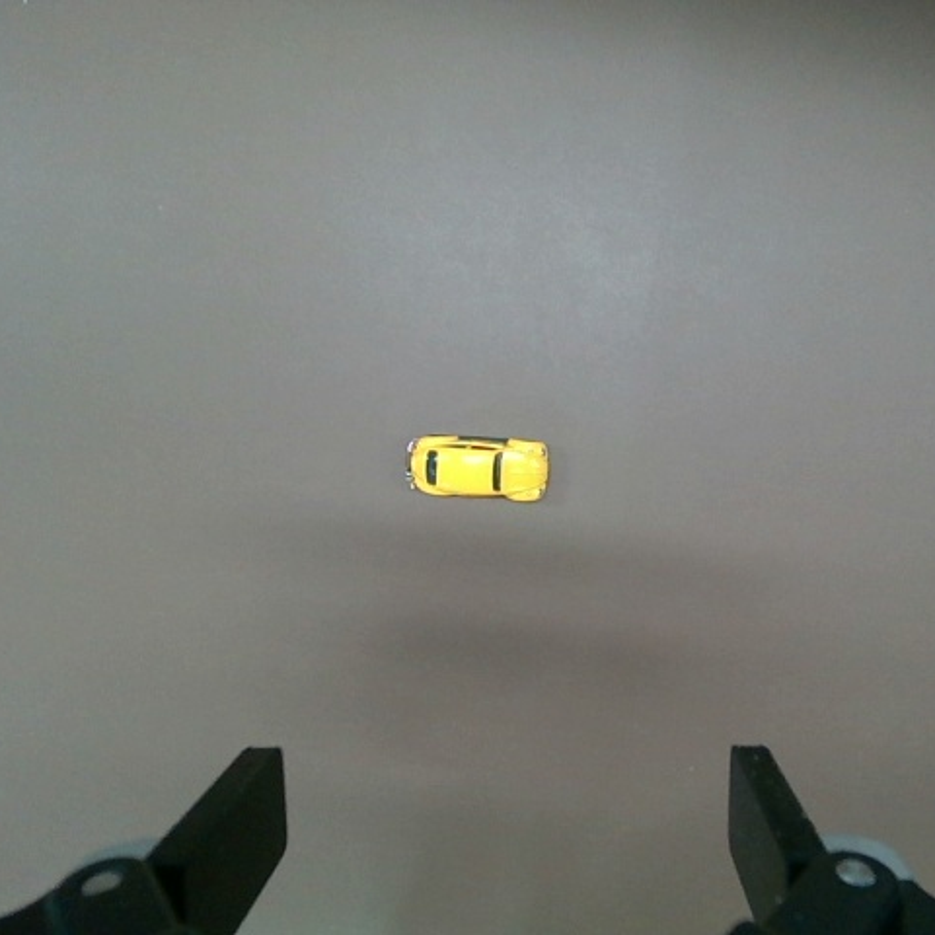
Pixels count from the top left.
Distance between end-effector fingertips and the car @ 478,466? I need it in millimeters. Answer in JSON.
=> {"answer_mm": 408}
